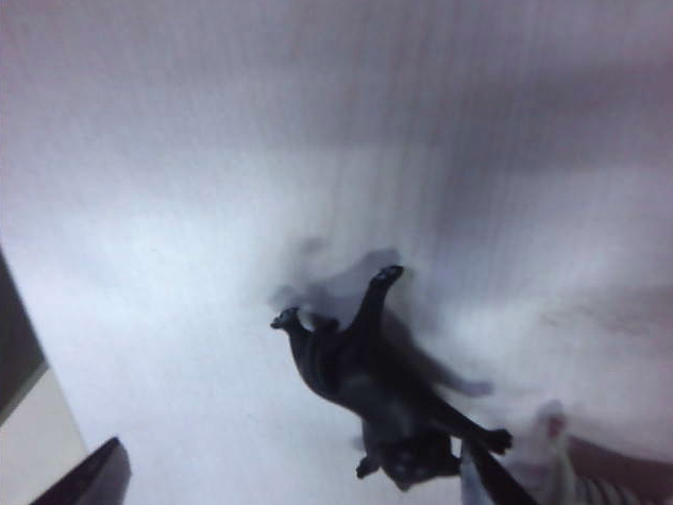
Estimate how far from the lens the spot at (185,102) is. Report lengths in m. Round it. Digits only. Answer: 0.10
In terms of depth, which comes first from the camera: the spot at (576,61) or the spot at (305,272)? Answer: spot at (576,61)
Of the spot at (102,389) and the spot at (509,316), which is a longer way from the camera? Answer: spot at (102,389)
